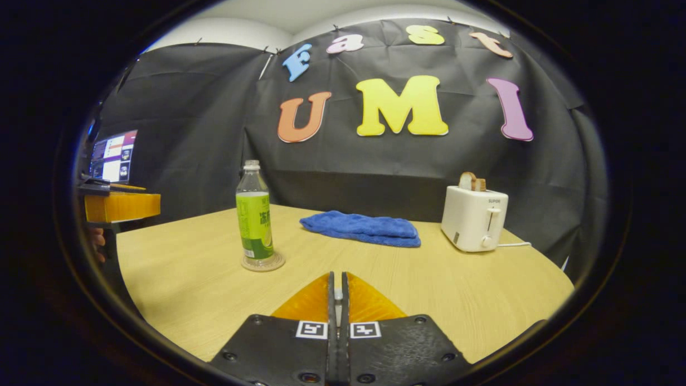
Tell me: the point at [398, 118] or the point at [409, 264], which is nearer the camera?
the point at [409, 264]
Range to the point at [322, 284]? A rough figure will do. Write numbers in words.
twelve centimetres
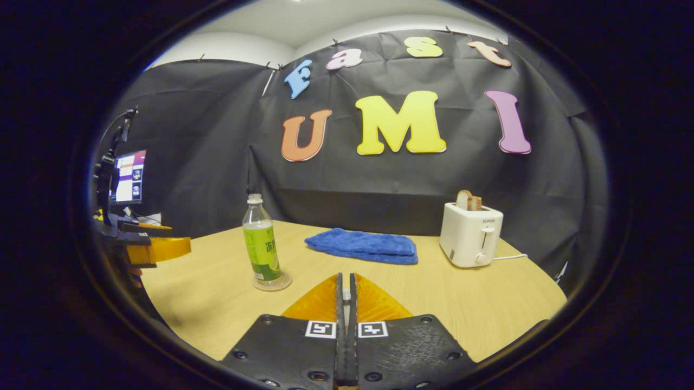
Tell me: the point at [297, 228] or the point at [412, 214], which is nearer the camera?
the point at [412, 214]
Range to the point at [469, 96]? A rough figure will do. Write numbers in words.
forty-three centimetres
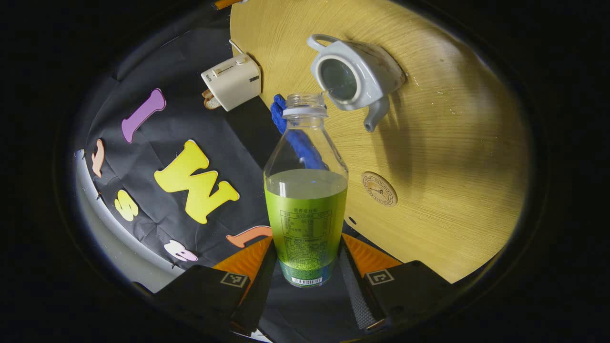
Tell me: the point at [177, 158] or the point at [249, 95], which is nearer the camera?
the point at [249, 95]
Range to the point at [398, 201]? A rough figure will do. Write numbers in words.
twenty-six centimetres
